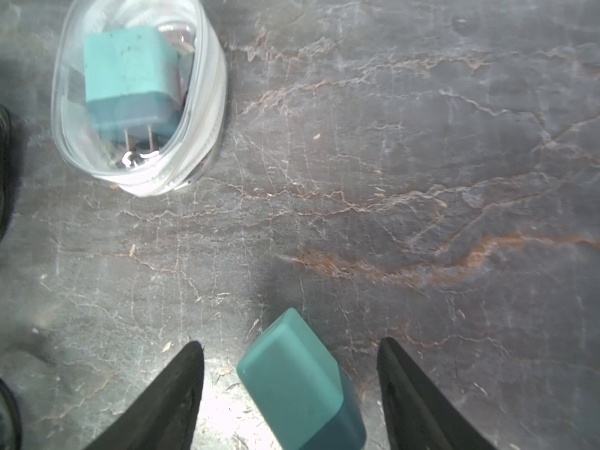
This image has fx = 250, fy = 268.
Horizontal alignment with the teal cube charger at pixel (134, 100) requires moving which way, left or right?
left
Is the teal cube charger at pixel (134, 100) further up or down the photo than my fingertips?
up
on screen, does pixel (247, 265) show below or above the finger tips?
above
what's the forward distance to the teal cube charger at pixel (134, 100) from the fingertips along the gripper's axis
7.0 centimetres
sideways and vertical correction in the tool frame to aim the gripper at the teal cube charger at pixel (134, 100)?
7.6 centimetres to the left, then 8.1 centimetres up
